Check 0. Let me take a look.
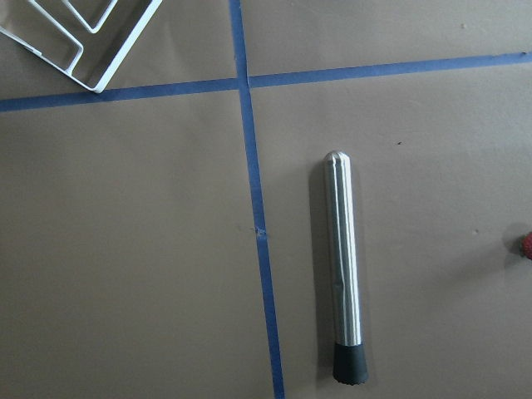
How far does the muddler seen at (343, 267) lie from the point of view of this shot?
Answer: 344 millimeters.
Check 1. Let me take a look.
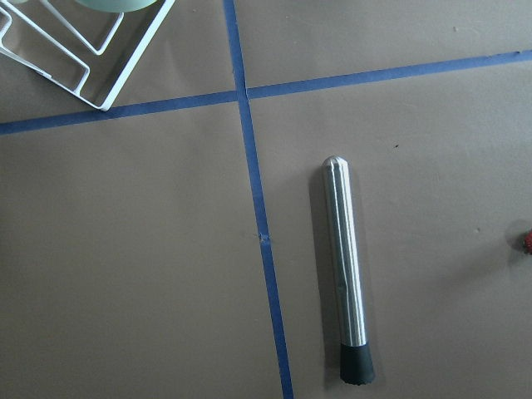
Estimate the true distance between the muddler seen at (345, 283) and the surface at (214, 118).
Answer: 191 millimeters.
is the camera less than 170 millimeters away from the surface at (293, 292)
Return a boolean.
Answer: False
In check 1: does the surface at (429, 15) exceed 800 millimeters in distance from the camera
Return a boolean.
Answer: False
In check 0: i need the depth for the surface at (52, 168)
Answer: 326 millimeters.
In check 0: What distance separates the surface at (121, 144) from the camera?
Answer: 330 millimeters.
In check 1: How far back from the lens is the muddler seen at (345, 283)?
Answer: 352 millimeters.
